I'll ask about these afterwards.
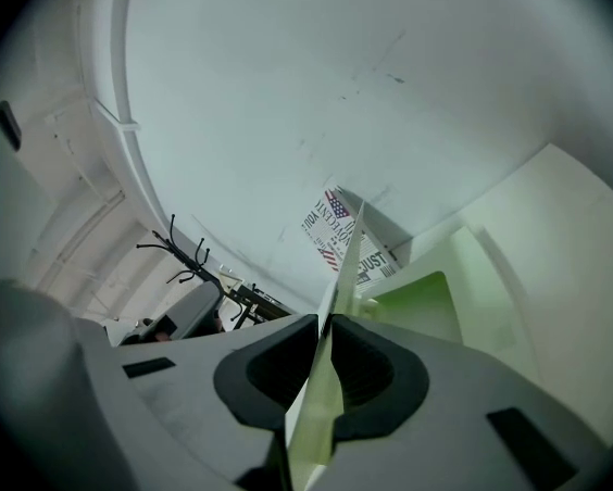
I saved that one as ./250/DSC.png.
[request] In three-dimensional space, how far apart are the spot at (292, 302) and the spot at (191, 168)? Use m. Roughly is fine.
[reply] 1.10m
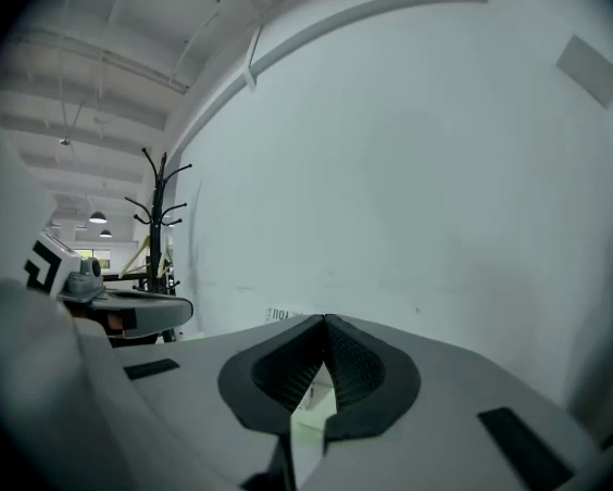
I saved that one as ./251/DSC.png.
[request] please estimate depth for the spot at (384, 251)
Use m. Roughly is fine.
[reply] 0.34m
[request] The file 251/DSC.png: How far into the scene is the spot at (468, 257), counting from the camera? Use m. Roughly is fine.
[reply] 0.24m
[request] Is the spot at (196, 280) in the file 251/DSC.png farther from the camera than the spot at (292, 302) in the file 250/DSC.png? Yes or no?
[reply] no
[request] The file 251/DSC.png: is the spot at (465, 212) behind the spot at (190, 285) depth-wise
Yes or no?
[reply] no
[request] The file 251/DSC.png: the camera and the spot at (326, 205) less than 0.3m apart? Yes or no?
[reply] no
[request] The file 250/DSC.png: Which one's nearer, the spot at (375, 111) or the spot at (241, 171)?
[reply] the spot at (375, 111)
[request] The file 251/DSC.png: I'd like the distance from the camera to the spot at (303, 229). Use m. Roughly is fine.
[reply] 0.46m
